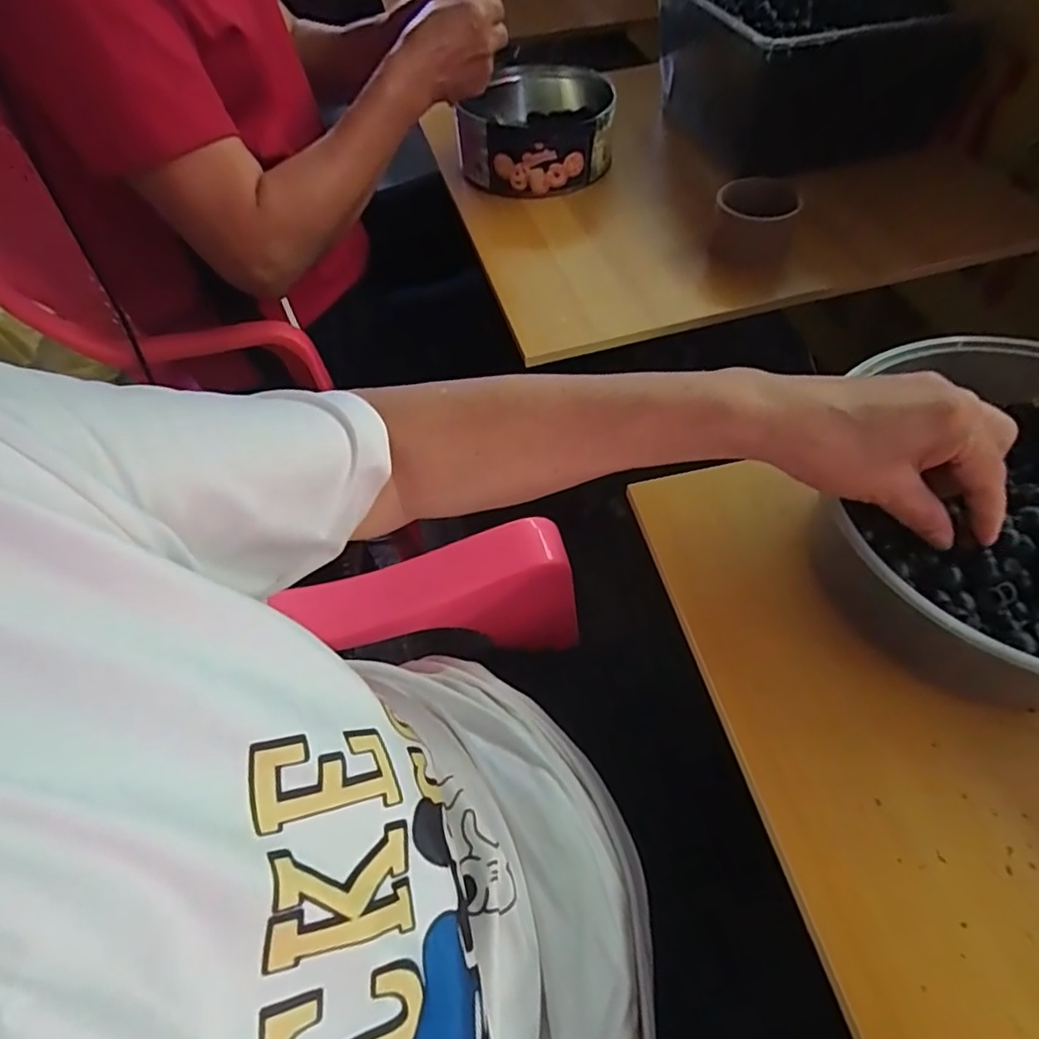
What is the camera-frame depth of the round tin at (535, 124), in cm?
77.2
